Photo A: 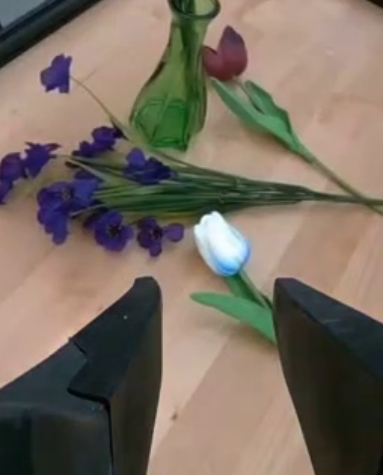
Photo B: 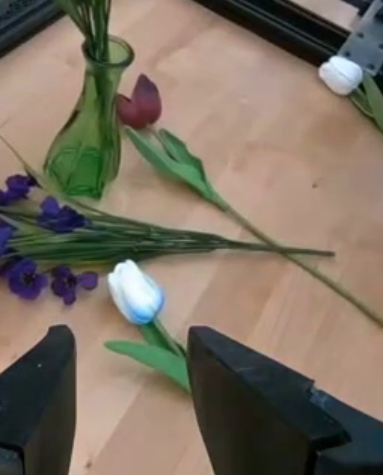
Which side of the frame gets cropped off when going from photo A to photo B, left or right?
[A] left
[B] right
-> A
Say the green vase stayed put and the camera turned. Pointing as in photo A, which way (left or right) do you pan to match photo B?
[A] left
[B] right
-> B
